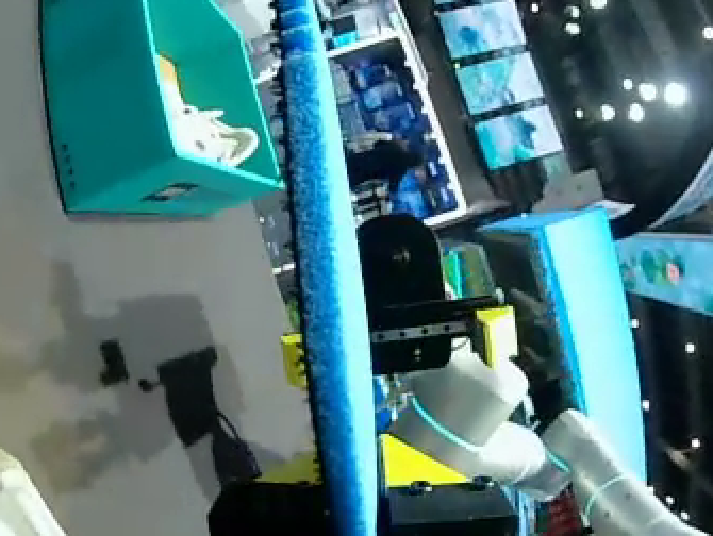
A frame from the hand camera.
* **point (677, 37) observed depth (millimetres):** 3842
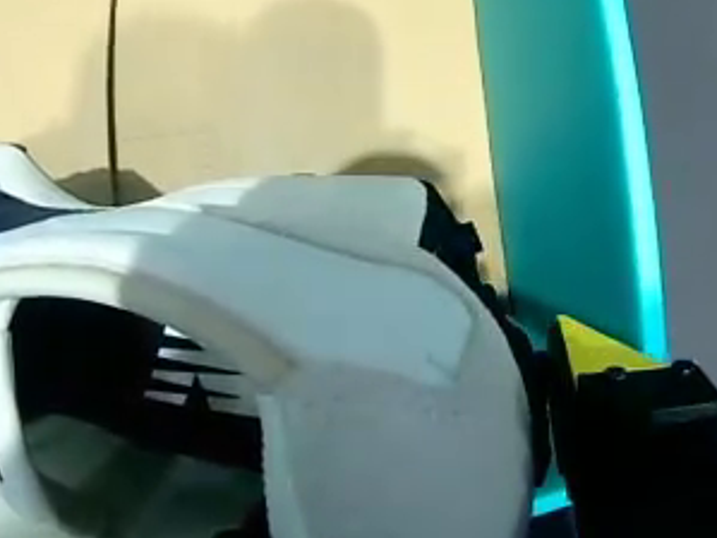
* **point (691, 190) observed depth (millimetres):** 276
